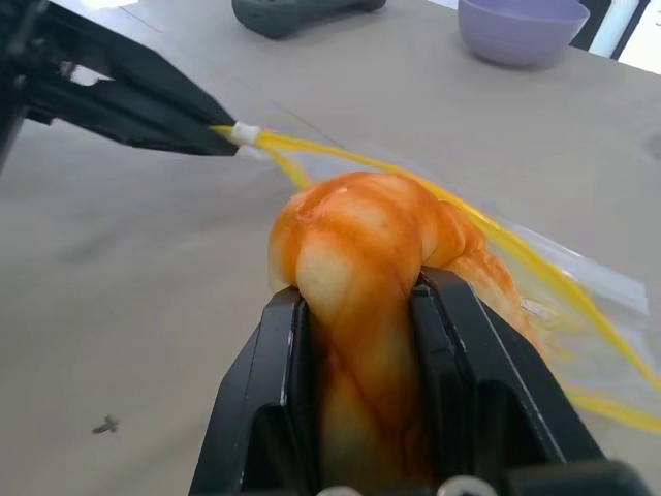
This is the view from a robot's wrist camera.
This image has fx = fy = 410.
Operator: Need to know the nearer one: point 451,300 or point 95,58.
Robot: point 451,300
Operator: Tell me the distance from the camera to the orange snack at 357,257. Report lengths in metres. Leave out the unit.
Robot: 0.072
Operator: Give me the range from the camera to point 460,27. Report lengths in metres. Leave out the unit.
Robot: 0.444
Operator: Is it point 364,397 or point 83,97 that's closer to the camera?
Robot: point 364,397
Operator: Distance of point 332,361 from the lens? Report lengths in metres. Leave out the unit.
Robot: 0.072
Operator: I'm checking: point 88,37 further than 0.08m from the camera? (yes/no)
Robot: Yes
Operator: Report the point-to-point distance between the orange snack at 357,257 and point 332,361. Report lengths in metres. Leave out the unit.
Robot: 0.019
